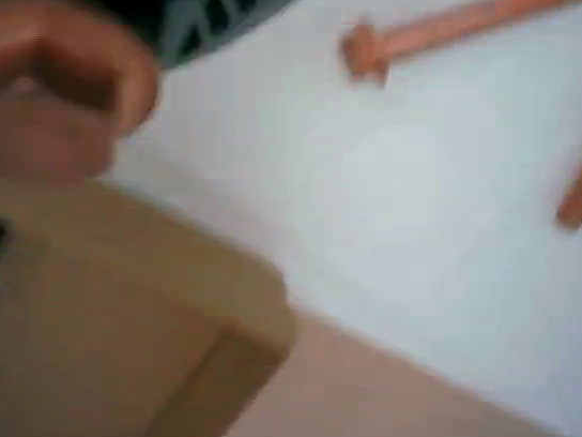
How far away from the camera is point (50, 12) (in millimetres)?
61

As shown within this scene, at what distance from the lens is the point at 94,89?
6.6 cm

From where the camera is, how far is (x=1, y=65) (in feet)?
0.20

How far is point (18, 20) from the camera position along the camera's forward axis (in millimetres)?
60

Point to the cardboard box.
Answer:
[167,331]
